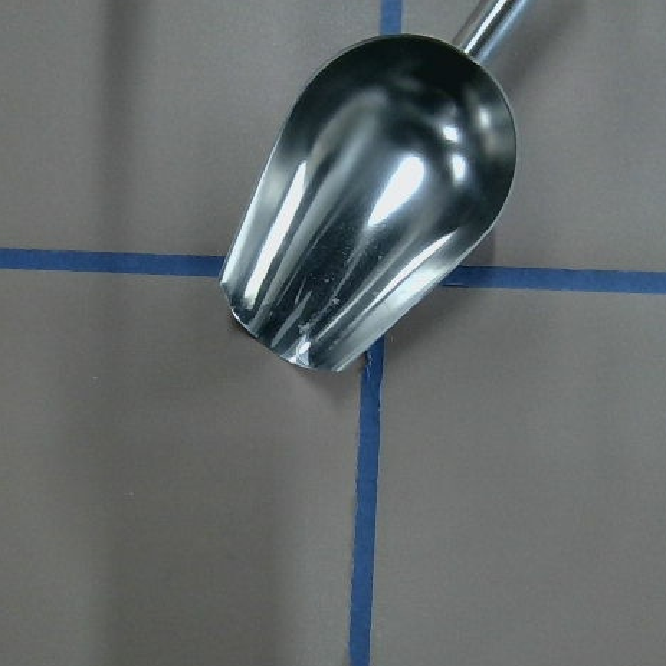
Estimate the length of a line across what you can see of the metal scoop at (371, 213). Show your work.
True size: about 14.7 cm
Edges: (302, 365), (449, 43)
Apparent size = sqrt((449 - 302)^2 + (365 - 43)^2) = 354 px
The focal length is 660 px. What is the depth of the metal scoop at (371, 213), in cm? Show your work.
Depth = focal length * true size / apparent size = 660 * 14.7 / 354 = 27.4 cm
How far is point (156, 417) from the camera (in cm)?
32.1
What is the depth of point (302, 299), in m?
0.300
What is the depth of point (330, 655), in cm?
31.5
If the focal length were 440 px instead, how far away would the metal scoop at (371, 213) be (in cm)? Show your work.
Depth = focal length * true size / apparent size = 440 * 14.7 / 354 = 18.3 cm
